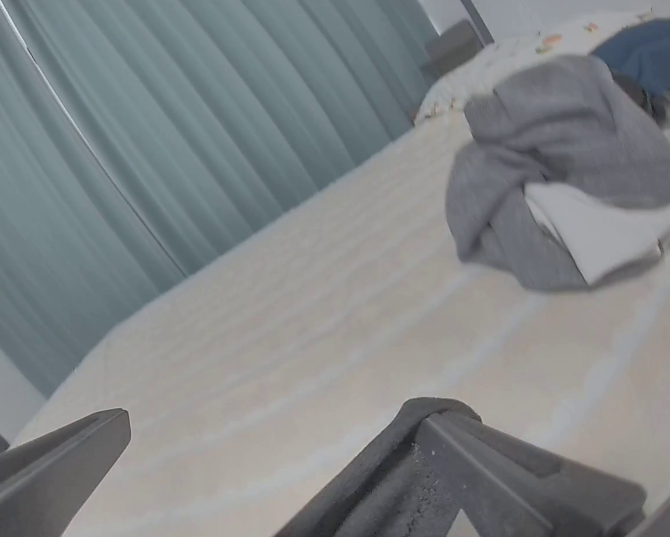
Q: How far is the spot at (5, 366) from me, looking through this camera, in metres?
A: about 1.224m
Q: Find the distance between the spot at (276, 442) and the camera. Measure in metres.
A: about 0.229m
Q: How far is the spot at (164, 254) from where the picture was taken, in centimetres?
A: about 131.3cm
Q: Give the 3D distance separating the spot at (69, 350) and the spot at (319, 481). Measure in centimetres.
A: about 201.3cm
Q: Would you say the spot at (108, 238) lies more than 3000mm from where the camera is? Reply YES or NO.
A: NO
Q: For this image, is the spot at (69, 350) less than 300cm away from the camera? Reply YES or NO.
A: YES
